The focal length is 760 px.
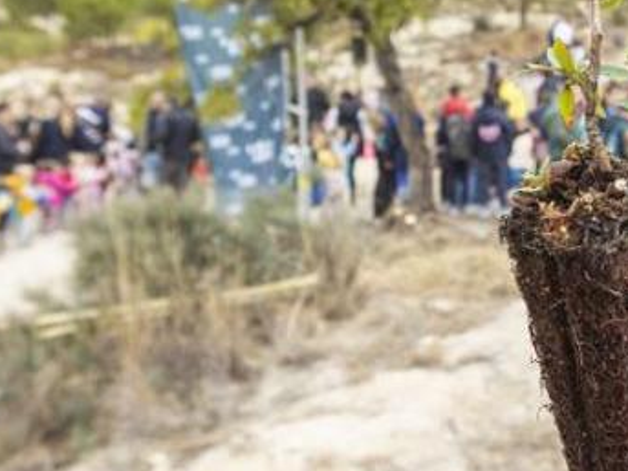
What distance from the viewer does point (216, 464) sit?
15.0ft

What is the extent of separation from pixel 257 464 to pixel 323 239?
277 centimetres

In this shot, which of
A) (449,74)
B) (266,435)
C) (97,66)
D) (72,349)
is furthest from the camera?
(97,66)

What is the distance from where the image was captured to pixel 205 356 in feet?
18.6

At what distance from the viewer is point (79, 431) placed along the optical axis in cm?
516

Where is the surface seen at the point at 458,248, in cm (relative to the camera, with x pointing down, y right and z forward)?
(12, 148, 757)

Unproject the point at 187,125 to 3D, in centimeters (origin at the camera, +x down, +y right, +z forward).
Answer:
(-142, -157, 975)

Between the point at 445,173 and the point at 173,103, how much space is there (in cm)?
365

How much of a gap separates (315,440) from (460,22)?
27.2 meters

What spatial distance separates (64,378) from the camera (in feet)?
18.6

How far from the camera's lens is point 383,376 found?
5227mm

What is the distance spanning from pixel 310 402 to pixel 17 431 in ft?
5.96

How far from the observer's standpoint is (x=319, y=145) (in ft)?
29.6

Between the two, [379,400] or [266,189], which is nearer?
[379,400]

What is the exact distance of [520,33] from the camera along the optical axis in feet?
83.9

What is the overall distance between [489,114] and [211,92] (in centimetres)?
305

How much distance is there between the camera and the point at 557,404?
1181 mm

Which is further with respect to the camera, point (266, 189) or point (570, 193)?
point (266, 189)

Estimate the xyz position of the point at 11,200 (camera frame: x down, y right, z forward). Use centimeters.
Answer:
(-47, -365, 980)

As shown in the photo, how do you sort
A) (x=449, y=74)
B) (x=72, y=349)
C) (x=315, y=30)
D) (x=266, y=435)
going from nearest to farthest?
(x=266, y=435)
(x=72, y=349)
(x=315, y=30)
(x=449, y=74)

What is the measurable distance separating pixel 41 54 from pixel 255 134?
32.2 metres

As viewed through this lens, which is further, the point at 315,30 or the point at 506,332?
the point at 315,30

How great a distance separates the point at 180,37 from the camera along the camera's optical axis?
8138 millimetres
